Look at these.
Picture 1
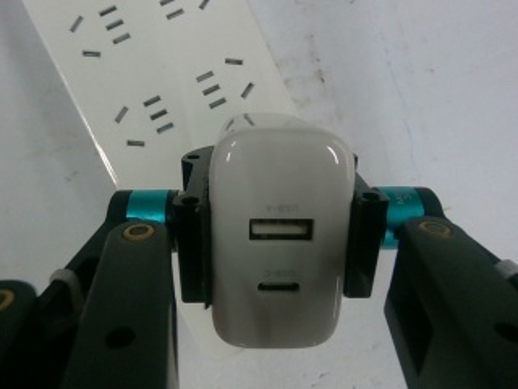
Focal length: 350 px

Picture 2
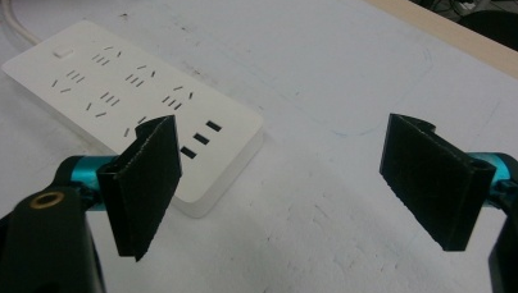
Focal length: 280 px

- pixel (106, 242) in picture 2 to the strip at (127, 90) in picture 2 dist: 0.115 m
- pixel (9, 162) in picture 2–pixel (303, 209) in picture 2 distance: 0.229 m
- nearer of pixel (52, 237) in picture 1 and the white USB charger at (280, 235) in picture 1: the white USB charger at (280, 235) in picture 1
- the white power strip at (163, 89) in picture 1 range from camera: 0.148 m
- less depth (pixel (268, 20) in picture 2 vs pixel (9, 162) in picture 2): pixel (9, 162) in picture 2
